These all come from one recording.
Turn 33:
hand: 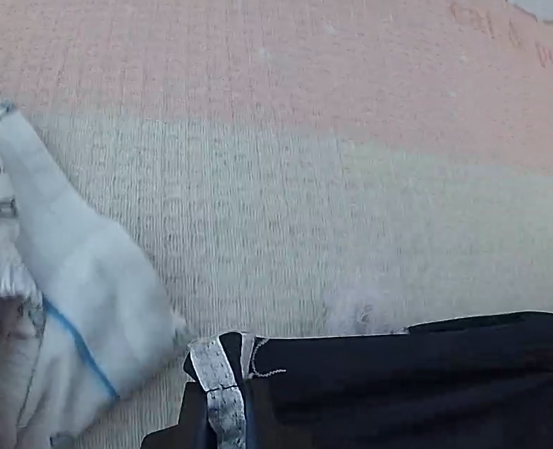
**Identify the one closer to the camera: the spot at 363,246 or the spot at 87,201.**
The spot at 87,201, I think.

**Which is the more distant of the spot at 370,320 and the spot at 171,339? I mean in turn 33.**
The spot at 370,320 is further.

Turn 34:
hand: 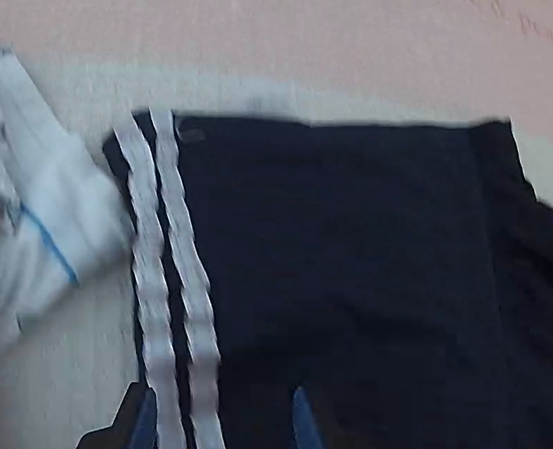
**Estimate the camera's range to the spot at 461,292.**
It's roughly 8.4 inches from the lens.

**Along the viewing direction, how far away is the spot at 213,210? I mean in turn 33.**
That's 6.7 inches.

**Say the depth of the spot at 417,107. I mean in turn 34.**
About 10.3 inches.

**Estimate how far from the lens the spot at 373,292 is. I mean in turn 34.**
Close to 7.7 inches.

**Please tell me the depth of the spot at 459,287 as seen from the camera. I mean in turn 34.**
Maybe 8.4 inches.

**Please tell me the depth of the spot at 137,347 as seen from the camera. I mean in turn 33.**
The spot at 137,347 sits about 5.3 inches away.

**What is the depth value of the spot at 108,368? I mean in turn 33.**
Roughly 5.0 inches from the viewpoint.

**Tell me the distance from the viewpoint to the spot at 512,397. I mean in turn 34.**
I'd say 8.4 inches.

